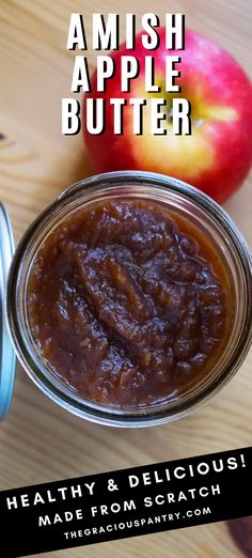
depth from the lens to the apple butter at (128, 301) Looks like 37.2 centimetres.
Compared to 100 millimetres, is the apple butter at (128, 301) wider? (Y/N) N
